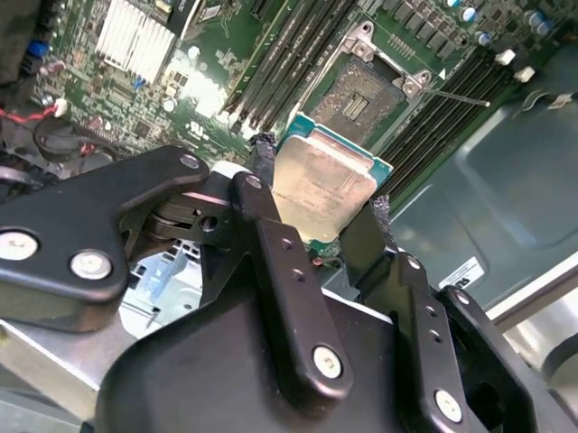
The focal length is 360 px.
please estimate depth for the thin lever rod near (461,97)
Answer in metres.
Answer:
0.266m.
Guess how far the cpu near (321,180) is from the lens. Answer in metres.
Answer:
0.142m.
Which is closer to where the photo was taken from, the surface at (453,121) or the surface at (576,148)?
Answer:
The surface at (576,148).
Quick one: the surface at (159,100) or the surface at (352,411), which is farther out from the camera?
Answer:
The surface at (159,100).
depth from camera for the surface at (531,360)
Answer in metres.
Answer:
0.336m.
